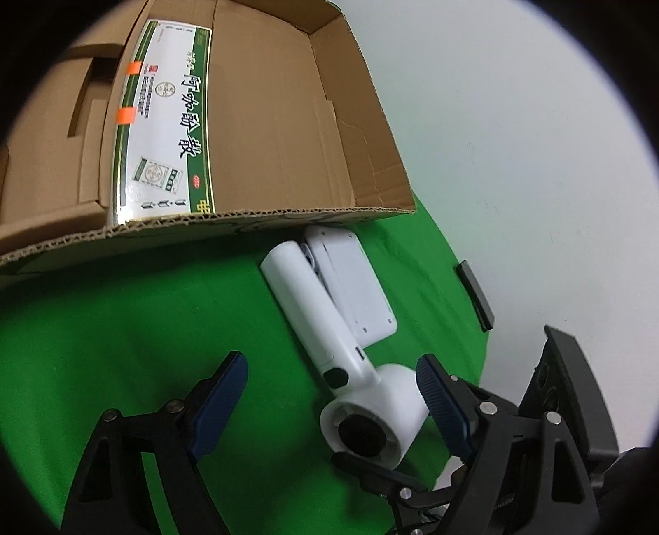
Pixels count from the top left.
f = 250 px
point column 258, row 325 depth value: 14.9 centimeters
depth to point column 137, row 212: 8.6 centimeters
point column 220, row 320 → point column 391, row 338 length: 15.9 centimeters
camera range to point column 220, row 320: 13.3 centimeters
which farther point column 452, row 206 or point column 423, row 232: Point column 452, row 206
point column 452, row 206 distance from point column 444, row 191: 4.3 centimeters
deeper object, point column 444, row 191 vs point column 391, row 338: Point column 444, row 191
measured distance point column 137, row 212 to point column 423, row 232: 44.1 centimeters
